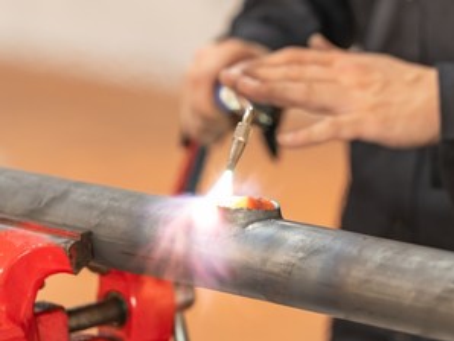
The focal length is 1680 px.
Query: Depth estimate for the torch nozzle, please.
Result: 1.5 metres
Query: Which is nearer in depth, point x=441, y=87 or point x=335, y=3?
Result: Point x=441, y=87
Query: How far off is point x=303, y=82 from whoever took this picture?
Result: 1.7 metres
